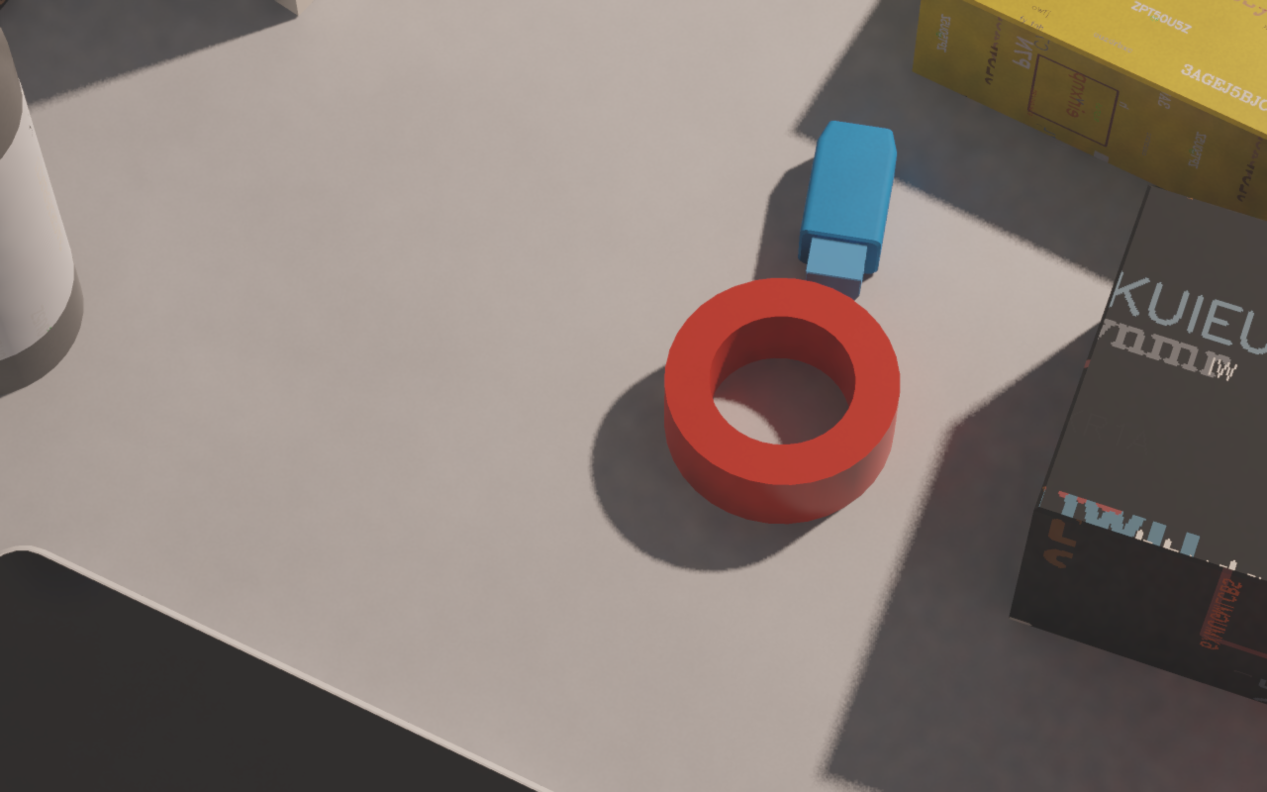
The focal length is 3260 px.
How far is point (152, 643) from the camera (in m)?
0.69
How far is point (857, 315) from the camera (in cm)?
72.0
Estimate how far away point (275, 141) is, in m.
0.77
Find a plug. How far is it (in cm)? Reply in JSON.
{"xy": [847, 205], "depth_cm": 73.9}
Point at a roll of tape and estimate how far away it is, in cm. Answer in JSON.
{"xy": [795, 335], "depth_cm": 72.7}
